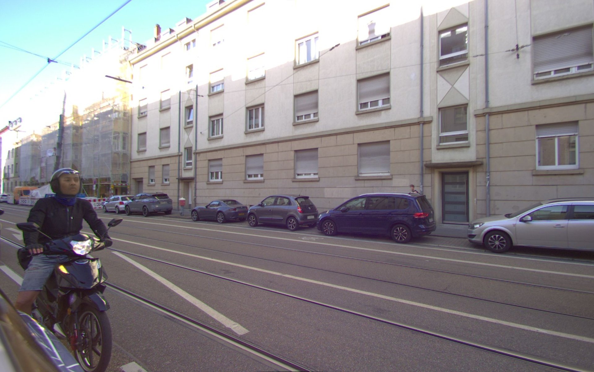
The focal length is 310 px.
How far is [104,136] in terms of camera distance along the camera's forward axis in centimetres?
3089

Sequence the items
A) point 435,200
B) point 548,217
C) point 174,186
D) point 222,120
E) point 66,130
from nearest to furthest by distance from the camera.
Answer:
1. point 548,217
2. point 435,200
3. point 222,120
4. point 174,186
5. point 66,130

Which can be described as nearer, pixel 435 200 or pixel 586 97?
pixel 586 97

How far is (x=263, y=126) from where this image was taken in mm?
20030

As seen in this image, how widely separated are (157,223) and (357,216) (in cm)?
1110

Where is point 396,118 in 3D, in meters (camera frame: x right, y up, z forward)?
(4.89, 3.04, 14.49)

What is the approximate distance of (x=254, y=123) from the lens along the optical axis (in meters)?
20.8

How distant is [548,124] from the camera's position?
1120 cm

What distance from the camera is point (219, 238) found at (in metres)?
10.6

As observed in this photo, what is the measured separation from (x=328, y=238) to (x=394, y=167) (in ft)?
17.9

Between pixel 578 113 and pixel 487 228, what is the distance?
5771mm

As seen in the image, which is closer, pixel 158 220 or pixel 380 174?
pixel 380 174

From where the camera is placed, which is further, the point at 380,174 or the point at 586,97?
the point at 380,174

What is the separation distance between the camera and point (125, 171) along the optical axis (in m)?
31.2

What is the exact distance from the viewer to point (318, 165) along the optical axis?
17.1 meters

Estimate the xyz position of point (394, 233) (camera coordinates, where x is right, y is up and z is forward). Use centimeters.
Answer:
(347, -159, 1045)

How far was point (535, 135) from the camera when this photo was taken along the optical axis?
11.3 m

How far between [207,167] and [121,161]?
13.3 m

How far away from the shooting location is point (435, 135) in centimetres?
1342

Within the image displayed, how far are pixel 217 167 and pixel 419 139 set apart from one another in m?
14.6

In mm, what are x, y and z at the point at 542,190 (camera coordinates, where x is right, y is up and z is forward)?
(9000, -199, 11105)

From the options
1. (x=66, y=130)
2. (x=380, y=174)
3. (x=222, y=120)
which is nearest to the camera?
(x=380, y=174)

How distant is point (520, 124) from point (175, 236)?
1336 cm
